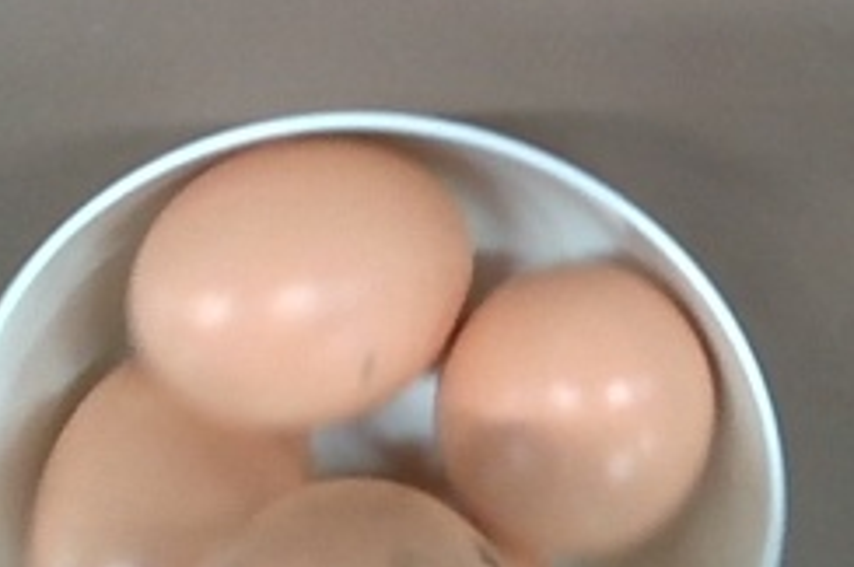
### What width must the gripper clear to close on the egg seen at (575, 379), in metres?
about 0.040m

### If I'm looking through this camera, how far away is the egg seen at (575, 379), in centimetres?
about 18.9cm

